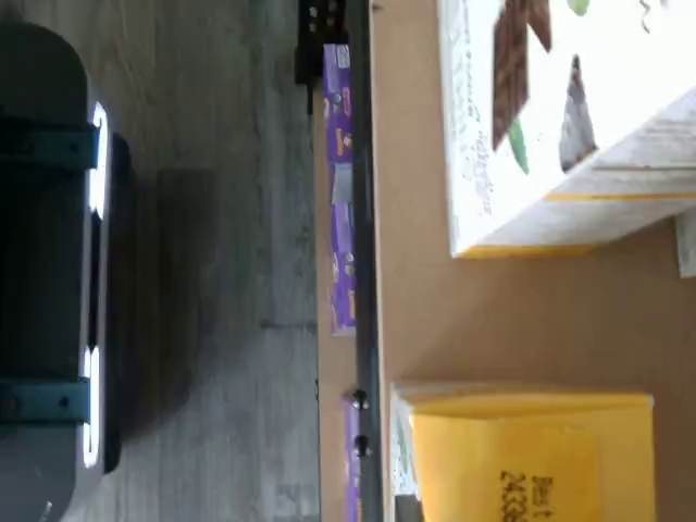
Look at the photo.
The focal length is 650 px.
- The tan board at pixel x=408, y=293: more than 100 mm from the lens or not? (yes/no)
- Yes.
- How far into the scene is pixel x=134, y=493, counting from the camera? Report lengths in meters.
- Around 0.921 m.
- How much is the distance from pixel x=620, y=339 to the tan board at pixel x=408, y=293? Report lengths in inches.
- Around 3.4 in.
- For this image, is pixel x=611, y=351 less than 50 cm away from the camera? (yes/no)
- Yes.
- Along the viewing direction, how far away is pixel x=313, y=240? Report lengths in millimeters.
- Around 1005 mm.
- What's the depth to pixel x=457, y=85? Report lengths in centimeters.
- Around 24.0 cm.
